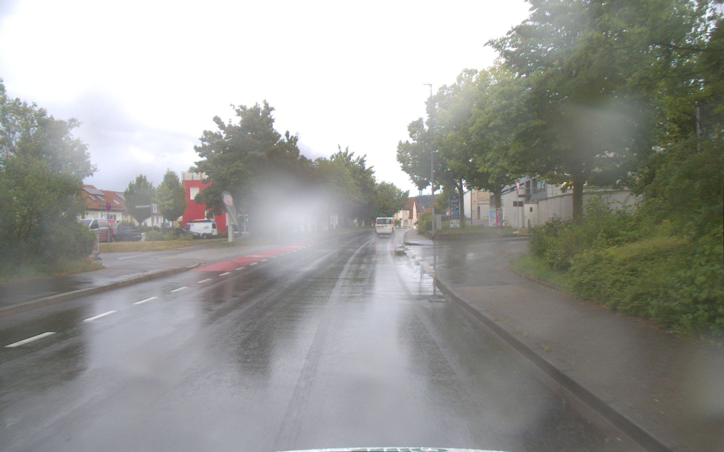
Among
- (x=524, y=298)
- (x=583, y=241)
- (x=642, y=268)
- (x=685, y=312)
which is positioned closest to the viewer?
(x=685, y=312)

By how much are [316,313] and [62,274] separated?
8873 mm

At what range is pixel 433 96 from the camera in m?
45.0

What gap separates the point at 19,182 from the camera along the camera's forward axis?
621 inches

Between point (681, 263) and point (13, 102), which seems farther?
point (13, 102)

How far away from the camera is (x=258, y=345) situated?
767 cm

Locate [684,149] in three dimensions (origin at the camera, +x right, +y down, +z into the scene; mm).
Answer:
(4275, -938, 8214)

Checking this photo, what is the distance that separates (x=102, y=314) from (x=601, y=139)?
12751mm

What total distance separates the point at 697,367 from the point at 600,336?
1.63m

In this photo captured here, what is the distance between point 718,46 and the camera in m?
6.96

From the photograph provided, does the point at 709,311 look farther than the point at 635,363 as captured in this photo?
Yes

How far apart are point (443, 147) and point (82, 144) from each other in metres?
21.3

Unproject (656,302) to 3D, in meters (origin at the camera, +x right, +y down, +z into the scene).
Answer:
(3.63, 0.96, 7.66)

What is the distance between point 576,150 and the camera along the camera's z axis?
16.2 metres

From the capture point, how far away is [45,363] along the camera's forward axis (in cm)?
1533

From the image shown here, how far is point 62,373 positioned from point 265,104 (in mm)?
30068

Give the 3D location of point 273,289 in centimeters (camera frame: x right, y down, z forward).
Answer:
(-636, 428, 4099)

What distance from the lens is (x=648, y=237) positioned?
38.3ft

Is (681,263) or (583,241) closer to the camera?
(681,263)

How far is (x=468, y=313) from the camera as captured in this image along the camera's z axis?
34.0 ft

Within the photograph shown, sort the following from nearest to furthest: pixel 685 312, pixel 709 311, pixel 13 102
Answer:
1. pixel 709 311
2. pixel 685 312
3. pixel 13 102

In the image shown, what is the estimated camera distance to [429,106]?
44.6m

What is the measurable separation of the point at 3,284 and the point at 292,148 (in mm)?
34837
